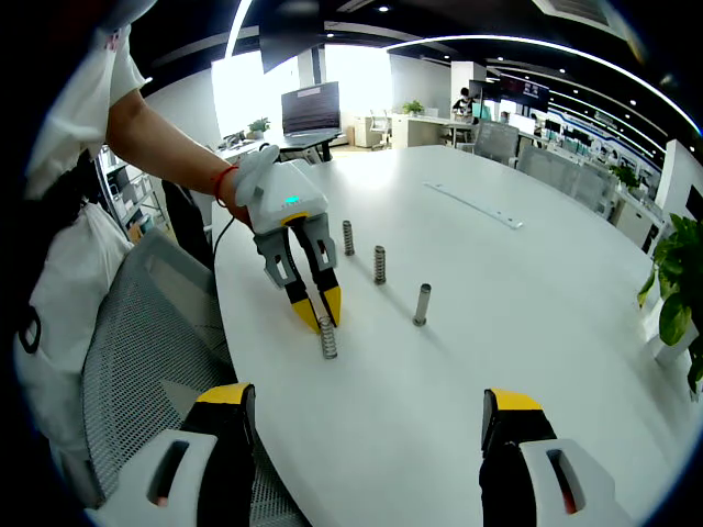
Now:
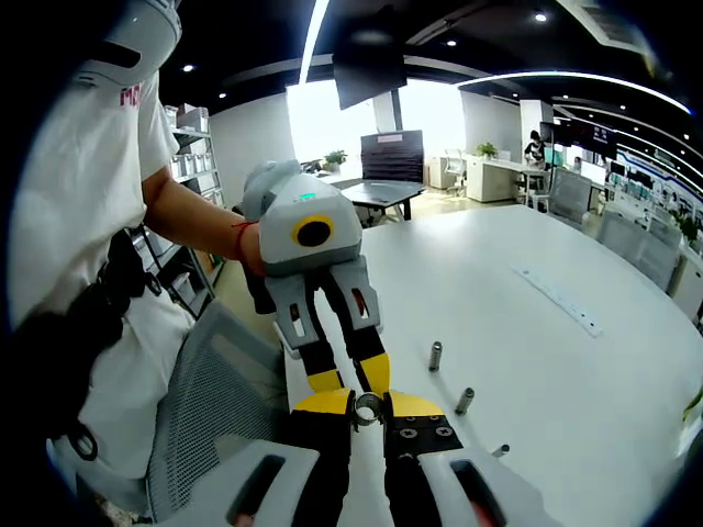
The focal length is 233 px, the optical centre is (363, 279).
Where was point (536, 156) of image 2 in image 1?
[464, 111]
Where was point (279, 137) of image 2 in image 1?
[204, 112]
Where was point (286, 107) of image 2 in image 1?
[210, 81]
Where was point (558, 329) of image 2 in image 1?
[474, 224]
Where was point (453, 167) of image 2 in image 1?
[378, 126]
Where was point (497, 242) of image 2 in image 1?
[411, 169]
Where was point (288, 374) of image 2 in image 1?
[219, 286]
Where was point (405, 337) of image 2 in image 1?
hidden
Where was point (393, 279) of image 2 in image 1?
hidden
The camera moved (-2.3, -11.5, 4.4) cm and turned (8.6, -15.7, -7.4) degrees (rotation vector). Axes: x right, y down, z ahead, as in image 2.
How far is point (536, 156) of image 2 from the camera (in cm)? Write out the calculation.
Same point in image 1: (464, 111)
Lens distortion: too large to triangulate
Depth by eye ≈ 270.2 cm
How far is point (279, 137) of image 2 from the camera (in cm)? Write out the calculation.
Same point in image 1: (204, 112)
Lens distortion: too large to triangulate
Depth by eye ≈ 333.8 cm
